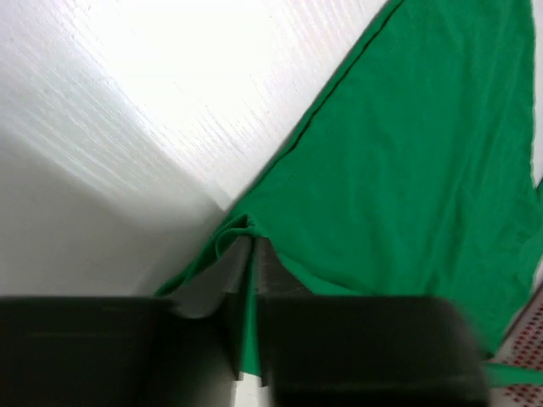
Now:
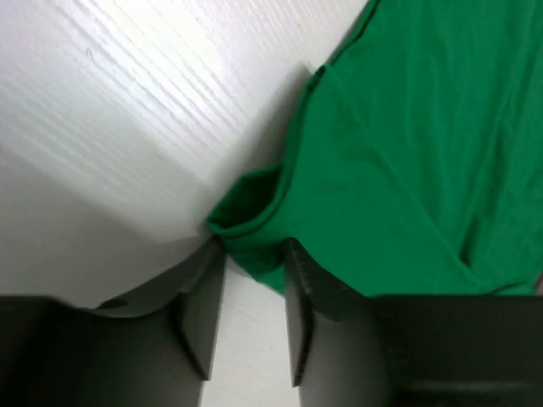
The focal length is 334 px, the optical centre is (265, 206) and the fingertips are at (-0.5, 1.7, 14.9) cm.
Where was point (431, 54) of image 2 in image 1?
[376, 145]
